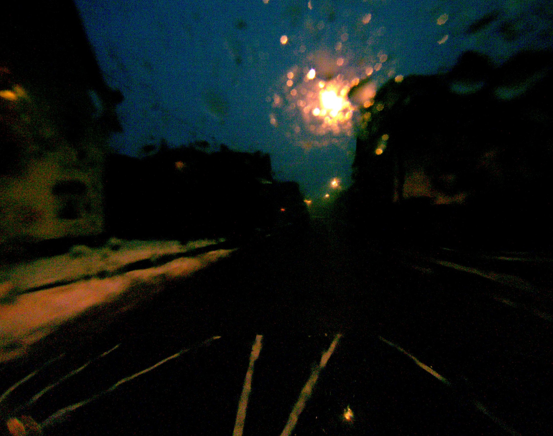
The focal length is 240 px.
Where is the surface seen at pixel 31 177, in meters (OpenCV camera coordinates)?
(-7.20, -1.18, 6.27)

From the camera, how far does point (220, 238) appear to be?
1480 cm

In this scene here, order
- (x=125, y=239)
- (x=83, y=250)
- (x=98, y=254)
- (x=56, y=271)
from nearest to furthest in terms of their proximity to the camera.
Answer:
(x=56, y=271) → (x=98, y=254) → (x=83, y=250) → (x=125, y=239)

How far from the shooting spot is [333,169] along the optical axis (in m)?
1.66

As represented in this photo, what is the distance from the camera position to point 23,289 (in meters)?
4.23

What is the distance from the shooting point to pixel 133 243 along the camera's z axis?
464 inches

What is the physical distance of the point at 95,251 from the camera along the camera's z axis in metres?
9.04

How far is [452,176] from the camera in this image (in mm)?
16159

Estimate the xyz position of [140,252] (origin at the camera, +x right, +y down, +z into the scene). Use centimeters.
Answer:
(-508, 127, 823)

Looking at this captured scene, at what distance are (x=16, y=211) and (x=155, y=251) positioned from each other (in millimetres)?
4147

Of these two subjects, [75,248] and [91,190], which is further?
[91,190]

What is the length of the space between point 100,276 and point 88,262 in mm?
1446

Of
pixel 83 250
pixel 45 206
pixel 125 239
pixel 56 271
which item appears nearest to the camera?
pixel 56 271

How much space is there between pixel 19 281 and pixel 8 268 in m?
1.76

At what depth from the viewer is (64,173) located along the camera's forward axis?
7.51 m

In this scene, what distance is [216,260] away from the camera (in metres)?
8.43

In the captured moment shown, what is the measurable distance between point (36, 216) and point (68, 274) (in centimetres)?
293

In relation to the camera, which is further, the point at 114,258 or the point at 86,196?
the point at 86,196

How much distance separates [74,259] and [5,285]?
245cm

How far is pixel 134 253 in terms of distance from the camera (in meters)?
8.14

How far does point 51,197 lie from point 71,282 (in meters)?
3.98

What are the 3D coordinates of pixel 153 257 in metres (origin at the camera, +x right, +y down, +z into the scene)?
(-4.29, 1.36, 7.71)

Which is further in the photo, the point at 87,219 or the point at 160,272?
the point at 87,219
